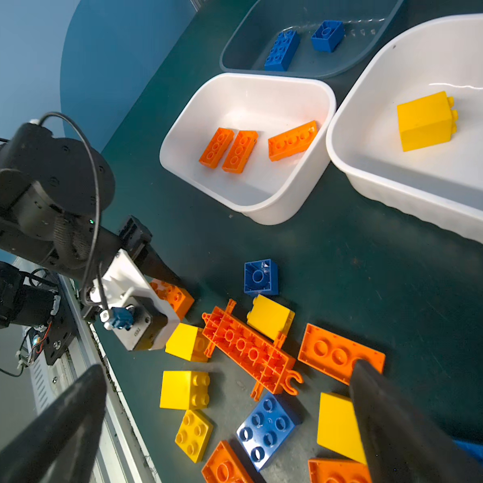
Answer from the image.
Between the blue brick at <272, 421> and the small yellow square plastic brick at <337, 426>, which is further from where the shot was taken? blue brick
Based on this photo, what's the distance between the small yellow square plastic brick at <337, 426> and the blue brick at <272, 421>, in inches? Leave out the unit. 2.2
